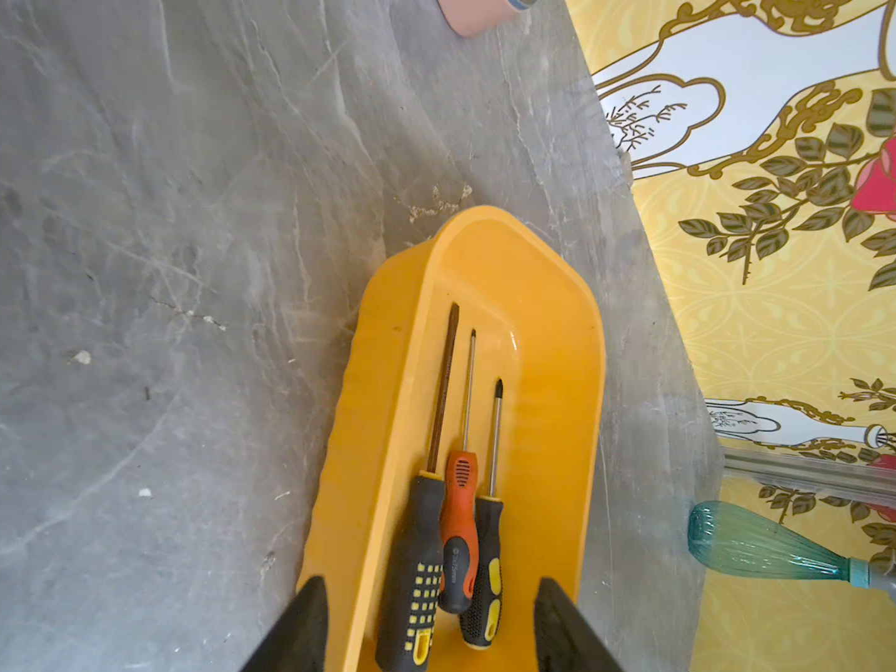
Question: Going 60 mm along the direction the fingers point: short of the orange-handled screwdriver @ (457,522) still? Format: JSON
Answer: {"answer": true}

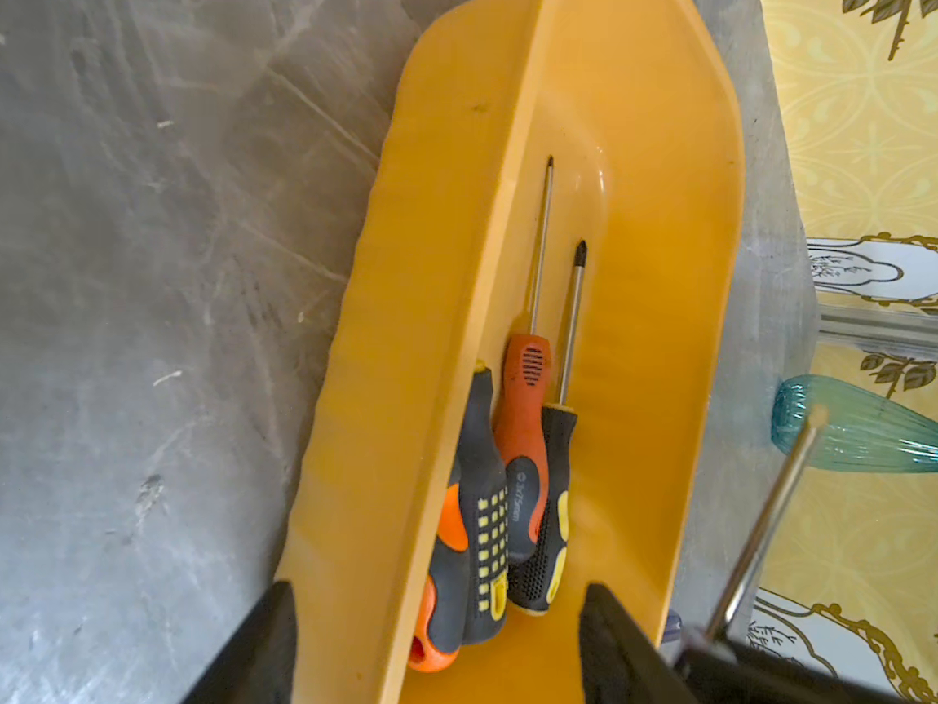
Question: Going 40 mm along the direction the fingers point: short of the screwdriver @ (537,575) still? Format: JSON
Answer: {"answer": true}

